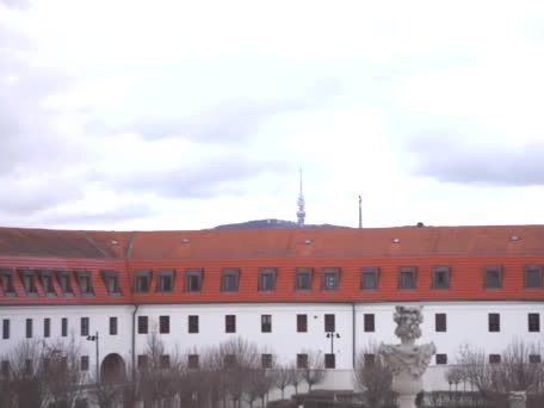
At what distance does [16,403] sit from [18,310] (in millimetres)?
25409

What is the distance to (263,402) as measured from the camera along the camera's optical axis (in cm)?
7384

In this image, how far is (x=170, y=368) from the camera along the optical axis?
2751 inches

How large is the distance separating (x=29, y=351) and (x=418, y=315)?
34809 mm

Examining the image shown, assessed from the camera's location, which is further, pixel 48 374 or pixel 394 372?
pixel 48 374

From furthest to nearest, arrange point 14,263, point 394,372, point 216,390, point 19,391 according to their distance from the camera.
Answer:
point 14,263 > point 216,390 > point 19,391 > point 394,372

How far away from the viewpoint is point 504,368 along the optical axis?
7113 centimetres

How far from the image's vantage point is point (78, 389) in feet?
198

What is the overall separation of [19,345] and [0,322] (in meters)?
1.83

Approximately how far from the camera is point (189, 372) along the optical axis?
2703 inches

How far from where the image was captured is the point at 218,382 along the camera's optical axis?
6826 cm

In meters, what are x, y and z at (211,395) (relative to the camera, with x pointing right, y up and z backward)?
(-3.25, -10.33, -66.89)

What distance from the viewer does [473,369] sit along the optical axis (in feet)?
243

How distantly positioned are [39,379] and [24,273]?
24.9 metres

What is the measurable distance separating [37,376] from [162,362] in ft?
63.0

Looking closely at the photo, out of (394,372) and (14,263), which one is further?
(14,263)

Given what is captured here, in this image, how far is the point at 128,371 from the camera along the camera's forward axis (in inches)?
2750

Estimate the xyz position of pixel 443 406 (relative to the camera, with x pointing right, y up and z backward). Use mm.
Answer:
(9276, -10957, -66959)

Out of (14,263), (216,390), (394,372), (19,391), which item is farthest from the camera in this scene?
(14,263)

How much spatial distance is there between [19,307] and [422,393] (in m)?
26.2

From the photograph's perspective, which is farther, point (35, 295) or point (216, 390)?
point (35, 295)

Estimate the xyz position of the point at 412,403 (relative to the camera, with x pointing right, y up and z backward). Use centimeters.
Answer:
(498, -710, -4394)

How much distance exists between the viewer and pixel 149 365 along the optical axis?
69.8 m
